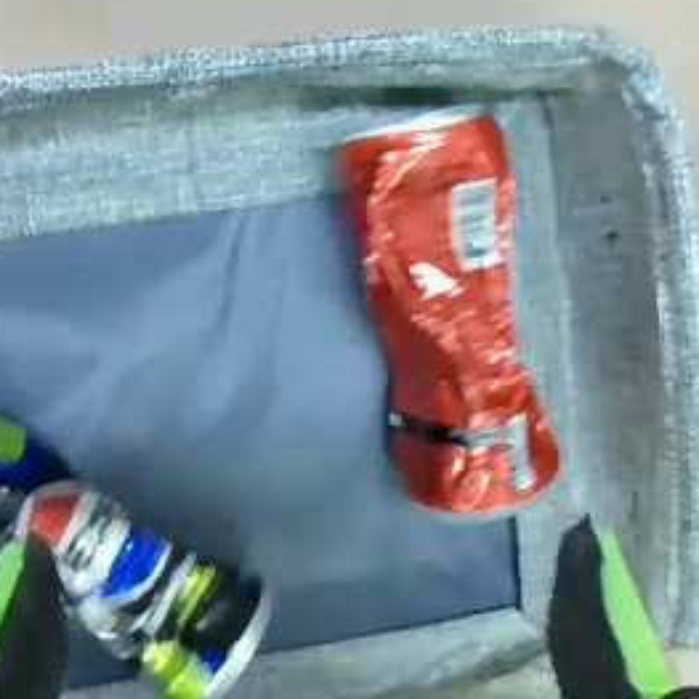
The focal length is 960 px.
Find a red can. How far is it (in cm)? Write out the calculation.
Pixel: (431, 192)
Opposite edges: (416, 120), (486, 510)
Size in the image = sqrt((486 - 416)^2 + (510 - 120)^2) = 396 px
Real size ≈ 11.9 cm
Distance from the camera = focal length * real size / size in the image = 960 * 11.9 / 396 = 28.8 cm
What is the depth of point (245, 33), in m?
0.32
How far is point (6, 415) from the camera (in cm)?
30.8
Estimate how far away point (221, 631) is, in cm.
27.7
